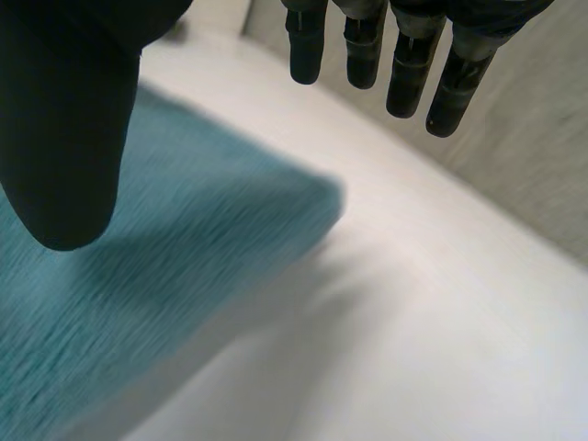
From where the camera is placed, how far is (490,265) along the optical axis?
387mm

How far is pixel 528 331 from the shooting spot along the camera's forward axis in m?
0.325

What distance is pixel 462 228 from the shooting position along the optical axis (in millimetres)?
435

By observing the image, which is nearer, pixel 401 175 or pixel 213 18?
pixel 401 175

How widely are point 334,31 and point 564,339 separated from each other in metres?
0.619

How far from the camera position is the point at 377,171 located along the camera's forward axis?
1.546 feet

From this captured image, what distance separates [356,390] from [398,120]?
0.524m

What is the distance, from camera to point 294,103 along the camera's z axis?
1.853 ft

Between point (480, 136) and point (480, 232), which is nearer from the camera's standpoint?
point (480, 232)

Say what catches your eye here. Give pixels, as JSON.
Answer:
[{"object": "towel", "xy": [139, 277]}]

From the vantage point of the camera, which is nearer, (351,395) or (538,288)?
(351,395)

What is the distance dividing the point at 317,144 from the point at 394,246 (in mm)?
180

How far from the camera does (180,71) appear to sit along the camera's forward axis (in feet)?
1.557

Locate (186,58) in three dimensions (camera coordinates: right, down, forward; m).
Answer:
(-0.153, -0.233, 0.527)

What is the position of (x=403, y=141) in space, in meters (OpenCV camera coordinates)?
(0.199, -0.133, 0.638)

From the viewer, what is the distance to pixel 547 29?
1.572ft

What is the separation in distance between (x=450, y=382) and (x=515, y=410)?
0.052 m

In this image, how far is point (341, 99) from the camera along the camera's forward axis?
70.9 cm
